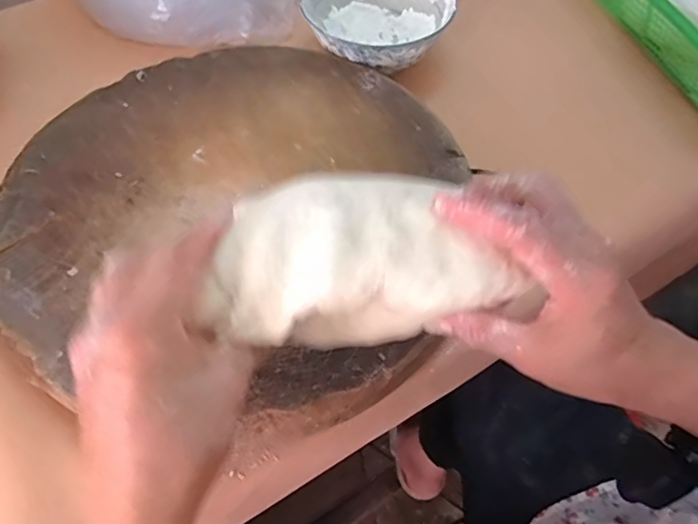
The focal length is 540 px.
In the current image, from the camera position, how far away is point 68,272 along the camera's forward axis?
1.208ft

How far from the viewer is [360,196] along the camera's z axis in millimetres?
250

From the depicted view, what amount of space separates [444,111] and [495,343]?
1.431ft

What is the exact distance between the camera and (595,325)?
0.781 feet

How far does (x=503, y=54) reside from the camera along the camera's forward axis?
56.5cm

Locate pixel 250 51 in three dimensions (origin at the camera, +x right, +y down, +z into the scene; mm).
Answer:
(-92, -198, 504)

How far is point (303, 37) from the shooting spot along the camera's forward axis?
557mm

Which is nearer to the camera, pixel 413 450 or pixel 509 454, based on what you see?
pixel 509 454

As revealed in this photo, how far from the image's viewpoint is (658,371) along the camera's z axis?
0.837 ft

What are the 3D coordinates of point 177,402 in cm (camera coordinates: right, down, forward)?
(-6.7, 5.4, 20.8)

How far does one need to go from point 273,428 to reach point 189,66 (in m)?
0.341

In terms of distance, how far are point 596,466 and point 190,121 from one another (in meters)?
0.442

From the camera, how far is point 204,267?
0.234 meters

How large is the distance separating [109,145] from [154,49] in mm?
188

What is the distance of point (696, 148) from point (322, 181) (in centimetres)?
44.1

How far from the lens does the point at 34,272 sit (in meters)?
0.366

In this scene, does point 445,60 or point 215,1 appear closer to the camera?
point 215,1

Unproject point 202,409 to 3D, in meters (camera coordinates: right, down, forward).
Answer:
(-0.059, 0.059, 0.214)

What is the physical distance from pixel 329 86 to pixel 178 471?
367mm

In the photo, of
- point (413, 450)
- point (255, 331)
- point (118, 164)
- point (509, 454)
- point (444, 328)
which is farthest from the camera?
point (413, 450)

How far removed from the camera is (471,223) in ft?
0.789

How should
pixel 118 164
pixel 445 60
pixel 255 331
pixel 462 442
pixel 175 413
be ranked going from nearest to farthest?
pixel 175 413
pixel 255 331
pixel 118 164
pixel 462 442
pixel 445 60
